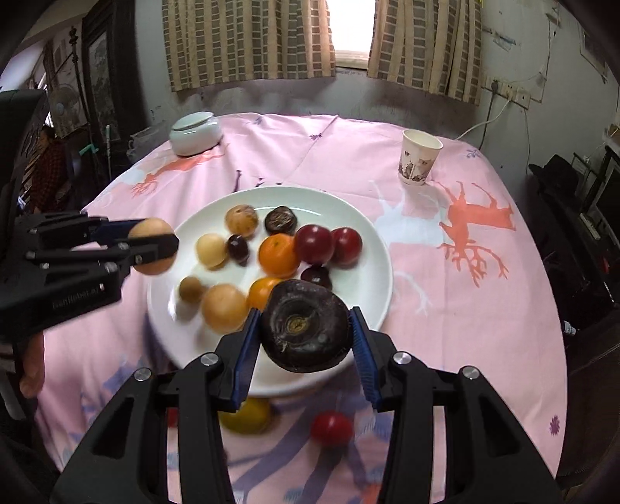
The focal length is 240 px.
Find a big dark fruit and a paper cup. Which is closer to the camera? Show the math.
Big dark fruit: at (306, 335), depth ≈ 10.4 cm
Paper cup: at (421, 147), depth ≈ 31.4 cm
Compare the depths: 10.4 < 31.4
Closer to the camera: big dark fruit
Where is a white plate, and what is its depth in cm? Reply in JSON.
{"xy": [364, 286], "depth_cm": 23.4}
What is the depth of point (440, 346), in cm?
18.9
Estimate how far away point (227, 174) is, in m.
0.411
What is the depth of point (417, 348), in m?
0.192
